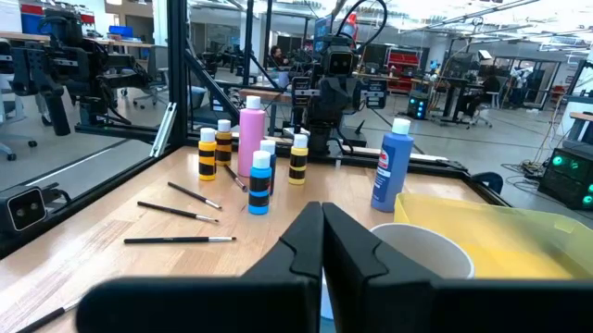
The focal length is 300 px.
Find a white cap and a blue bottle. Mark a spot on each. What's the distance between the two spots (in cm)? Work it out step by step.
White cap: pixel (260, 155), depth: about 46.2 cm
Blue bottle: pixel (398, 141), depth: about 49.9 cm
Gap in the image plane: about 22.6 cm
Depth gap = 49.9 - 46.2 = 3.7 cm
Total distance = sqrt(gap in the image plane^2 + depth gap^2) = sqrt(22.6^2 + 3.7^2) = 22.9 cm
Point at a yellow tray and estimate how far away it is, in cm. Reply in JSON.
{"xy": [522, 243], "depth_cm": 44.5}
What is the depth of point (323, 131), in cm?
74.3
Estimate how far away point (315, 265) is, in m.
0.063
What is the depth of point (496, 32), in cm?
476.9
